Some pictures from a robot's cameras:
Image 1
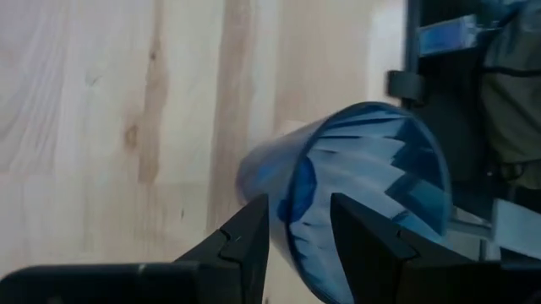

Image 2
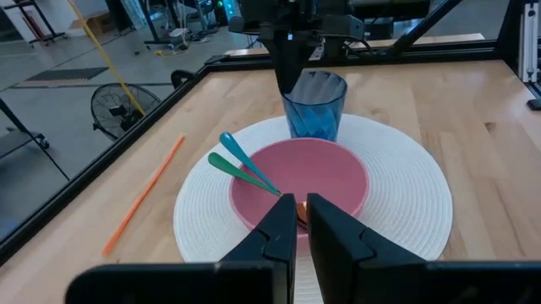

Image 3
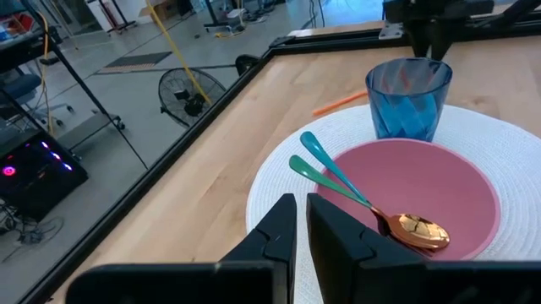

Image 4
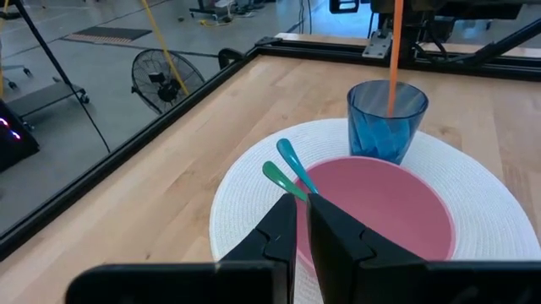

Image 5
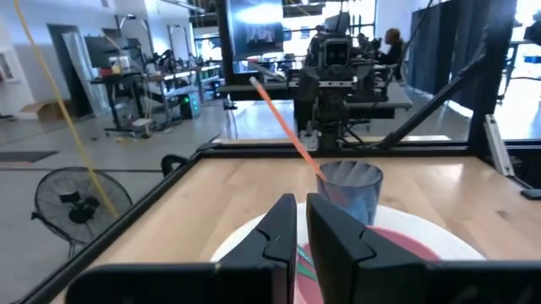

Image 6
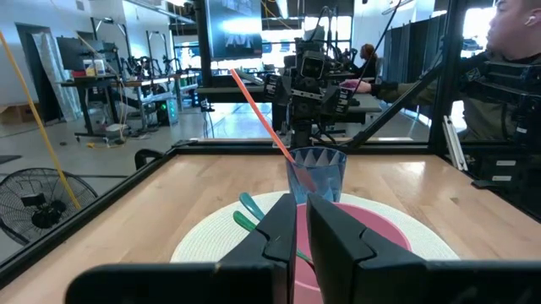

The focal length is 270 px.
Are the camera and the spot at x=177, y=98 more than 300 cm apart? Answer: yes
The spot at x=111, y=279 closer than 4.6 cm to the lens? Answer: yes
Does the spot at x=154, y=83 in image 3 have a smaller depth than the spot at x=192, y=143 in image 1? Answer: no
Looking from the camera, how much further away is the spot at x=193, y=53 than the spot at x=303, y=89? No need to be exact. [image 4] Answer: 275 cm
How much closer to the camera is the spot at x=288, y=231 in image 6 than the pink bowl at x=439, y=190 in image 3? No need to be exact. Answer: 20 cm
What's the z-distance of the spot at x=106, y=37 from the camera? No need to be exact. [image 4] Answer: 426 cm
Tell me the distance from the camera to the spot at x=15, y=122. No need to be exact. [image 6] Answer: 491 cm
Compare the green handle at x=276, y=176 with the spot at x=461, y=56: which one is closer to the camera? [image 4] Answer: the green handle at x=276, y=176
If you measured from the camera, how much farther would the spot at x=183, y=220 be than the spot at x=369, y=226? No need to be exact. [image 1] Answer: 11 cm
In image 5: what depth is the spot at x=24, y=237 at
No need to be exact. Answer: 206 cm
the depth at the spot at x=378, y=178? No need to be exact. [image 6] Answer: 59 cm
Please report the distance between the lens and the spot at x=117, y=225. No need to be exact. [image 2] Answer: 38 cm
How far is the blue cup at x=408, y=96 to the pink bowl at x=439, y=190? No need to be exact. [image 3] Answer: 10 cm
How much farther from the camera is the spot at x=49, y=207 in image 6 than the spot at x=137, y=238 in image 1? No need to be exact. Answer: 134 cm
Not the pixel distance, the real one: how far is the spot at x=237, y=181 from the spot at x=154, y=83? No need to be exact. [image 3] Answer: 372 cm
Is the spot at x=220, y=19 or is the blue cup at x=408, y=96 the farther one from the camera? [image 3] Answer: the spot at x=220, y=19
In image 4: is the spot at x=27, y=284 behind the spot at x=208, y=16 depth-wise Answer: no
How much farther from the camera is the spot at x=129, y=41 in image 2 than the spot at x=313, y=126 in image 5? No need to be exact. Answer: 446 cm
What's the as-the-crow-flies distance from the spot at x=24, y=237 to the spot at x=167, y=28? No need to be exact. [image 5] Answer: 433 cm
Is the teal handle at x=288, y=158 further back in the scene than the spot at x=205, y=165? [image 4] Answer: no
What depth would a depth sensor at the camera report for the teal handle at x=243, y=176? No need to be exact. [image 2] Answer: 31 cm
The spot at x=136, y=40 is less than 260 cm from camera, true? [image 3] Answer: no
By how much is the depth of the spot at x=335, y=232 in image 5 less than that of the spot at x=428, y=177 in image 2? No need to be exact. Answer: 28 cm
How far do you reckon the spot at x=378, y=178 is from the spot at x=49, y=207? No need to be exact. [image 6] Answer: 177 cm
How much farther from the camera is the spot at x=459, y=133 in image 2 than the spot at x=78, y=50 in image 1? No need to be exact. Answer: 25 cm
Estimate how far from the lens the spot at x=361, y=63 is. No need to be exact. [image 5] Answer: 50 cm
